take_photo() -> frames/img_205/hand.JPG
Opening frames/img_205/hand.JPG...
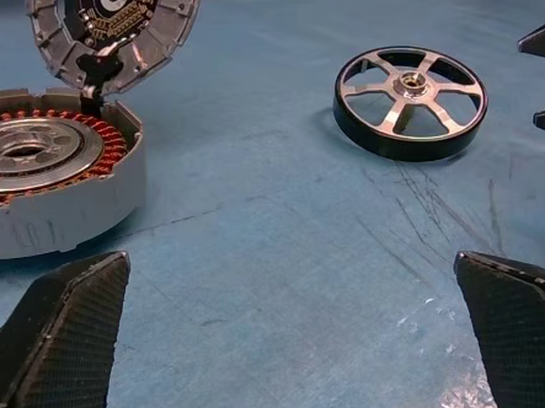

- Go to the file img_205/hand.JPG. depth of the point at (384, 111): 12 inches.
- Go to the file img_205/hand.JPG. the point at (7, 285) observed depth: 7 inches.
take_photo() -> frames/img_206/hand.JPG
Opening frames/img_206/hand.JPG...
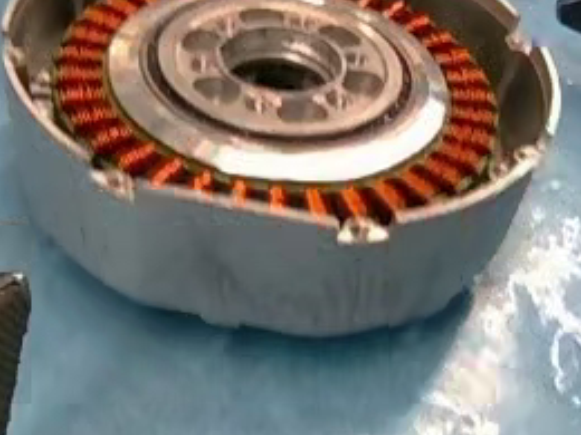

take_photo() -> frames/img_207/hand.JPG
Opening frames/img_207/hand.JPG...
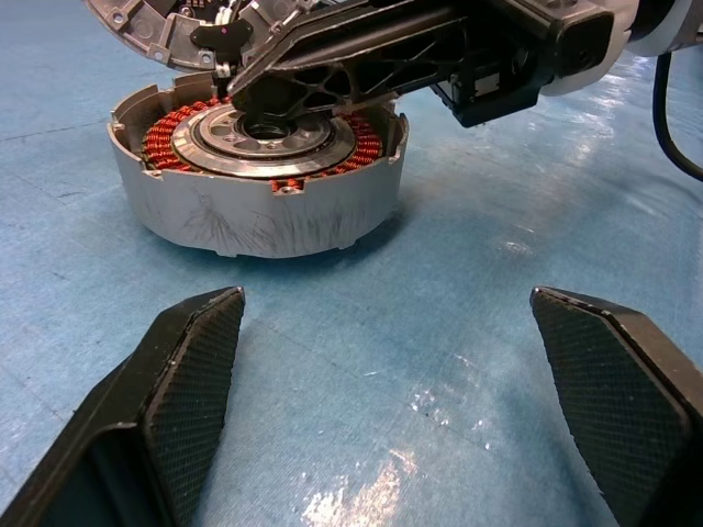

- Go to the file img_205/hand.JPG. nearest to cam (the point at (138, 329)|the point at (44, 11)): The point at (138, 329).
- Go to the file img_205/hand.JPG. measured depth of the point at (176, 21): 8 inches.
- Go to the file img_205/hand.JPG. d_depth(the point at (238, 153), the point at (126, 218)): 2 inches.
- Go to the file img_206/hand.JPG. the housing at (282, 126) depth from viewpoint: 6 inches.
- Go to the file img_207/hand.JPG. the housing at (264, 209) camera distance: 4 inches.
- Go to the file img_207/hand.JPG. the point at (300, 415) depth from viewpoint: 4 inches.
